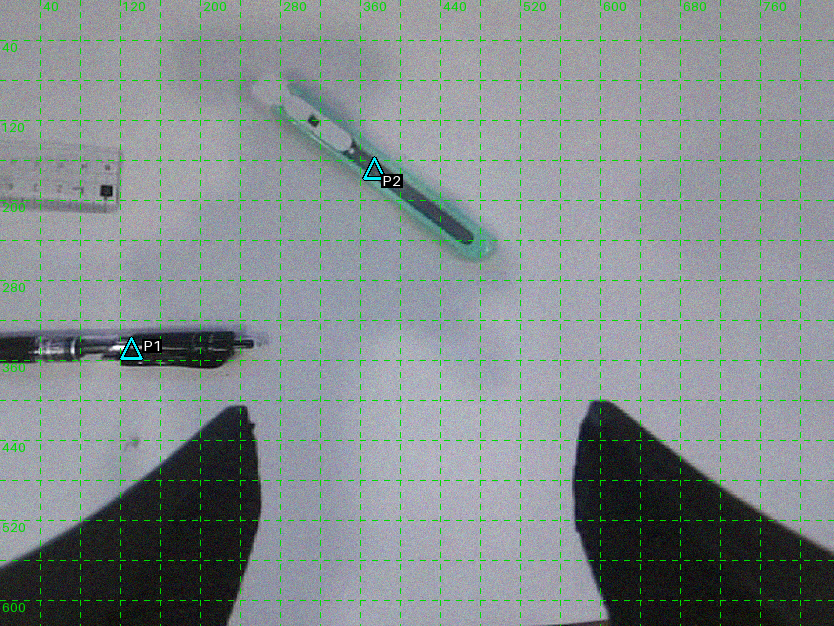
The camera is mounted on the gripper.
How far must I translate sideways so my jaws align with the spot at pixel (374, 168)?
14 mm left
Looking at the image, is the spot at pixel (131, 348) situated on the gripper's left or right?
Left
